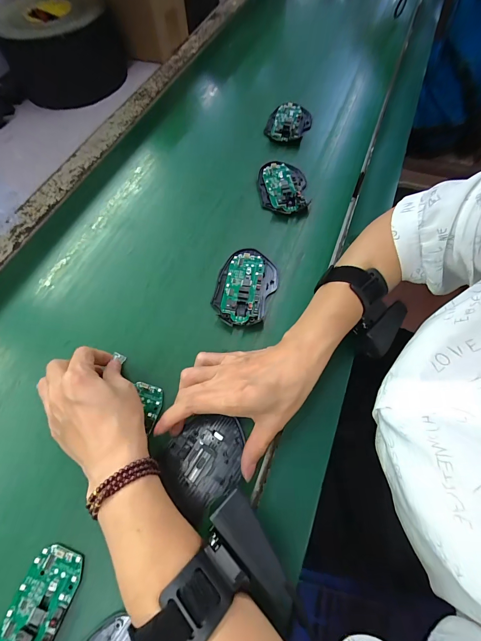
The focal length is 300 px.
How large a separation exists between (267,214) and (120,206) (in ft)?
0.709

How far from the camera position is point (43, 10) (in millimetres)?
535

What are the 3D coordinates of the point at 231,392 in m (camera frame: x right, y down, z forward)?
(-0.008, 0.063, 0.262)

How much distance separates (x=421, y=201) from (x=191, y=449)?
33.9cm

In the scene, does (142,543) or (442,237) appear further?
(442,237)

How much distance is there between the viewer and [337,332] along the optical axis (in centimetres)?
28.5

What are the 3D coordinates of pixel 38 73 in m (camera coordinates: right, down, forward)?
(-0.347, -0.426, 0.514)

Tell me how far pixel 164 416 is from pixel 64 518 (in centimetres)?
13.2

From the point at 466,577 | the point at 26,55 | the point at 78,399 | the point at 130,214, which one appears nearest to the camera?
the point at 466,577

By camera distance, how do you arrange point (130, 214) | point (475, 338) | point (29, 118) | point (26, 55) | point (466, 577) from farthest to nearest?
point (29, 118) > point (26, 55) > point (130, 214) > point (475, 338) > point (466, 577)

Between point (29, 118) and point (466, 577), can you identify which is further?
point (29, 118)

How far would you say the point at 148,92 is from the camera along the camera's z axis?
0.570 metres

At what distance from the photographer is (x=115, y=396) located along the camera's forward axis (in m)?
0.255

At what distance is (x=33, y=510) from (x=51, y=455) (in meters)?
0.047

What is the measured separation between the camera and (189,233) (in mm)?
427

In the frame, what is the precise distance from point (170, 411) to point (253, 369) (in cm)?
8.5

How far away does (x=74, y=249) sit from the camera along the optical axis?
15.77 inches

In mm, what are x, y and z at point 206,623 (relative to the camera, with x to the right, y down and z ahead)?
(-21, 182, 179)

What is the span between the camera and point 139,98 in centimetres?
56.9

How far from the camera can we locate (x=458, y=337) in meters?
0.229

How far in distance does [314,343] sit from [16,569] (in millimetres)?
327

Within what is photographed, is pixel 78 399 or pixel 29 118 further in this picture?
pixel 29 118

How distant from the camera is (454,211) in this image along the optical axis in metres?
0.263
